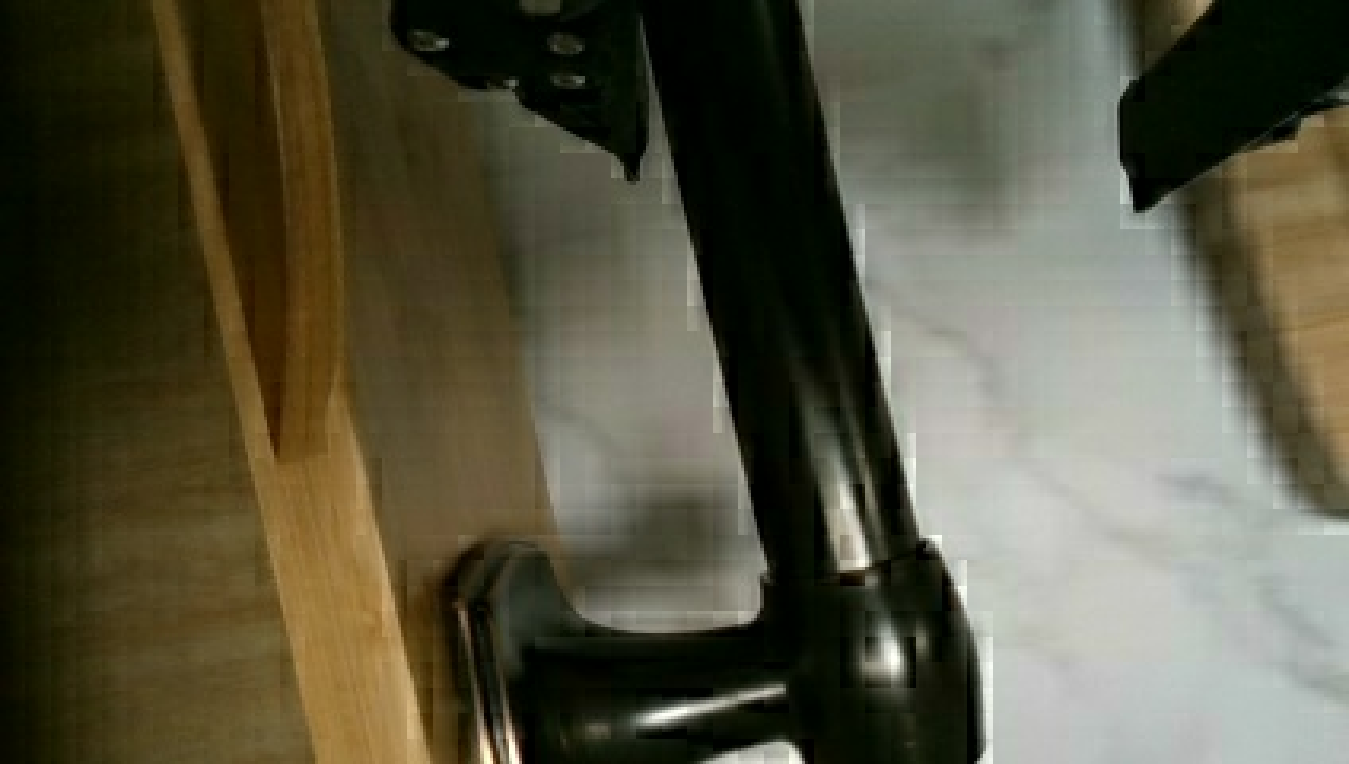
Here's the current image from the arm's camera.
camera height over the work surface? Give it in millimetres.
221 millimetres
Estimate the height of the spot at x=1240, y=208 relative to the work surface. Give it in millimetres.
16 millimetres
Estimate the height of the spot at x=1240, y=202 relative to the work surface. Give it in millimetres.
16 millimetres
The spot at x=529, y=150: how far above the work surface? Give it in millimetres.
0 millimetres
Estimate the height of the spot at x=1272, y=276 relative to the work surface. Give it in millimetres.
16 millimetres
